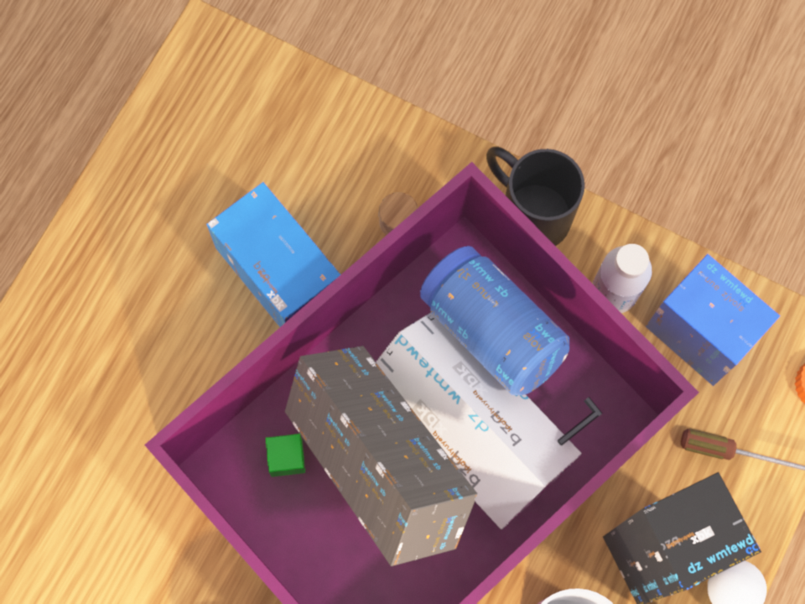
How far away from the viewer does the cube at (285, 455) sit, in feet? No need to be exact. Around 4 feet.
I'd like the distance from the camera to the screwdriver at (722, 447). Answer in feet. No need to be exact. Somewhere near 4 feet.
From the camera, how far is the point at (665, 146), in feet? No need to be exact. 7 feet from the camera.
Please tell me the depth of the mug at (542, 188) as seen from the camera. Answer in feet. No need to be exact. 5 feet from the camera.
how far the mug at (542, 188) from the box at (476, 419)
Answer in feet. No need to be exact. approx 1 foot
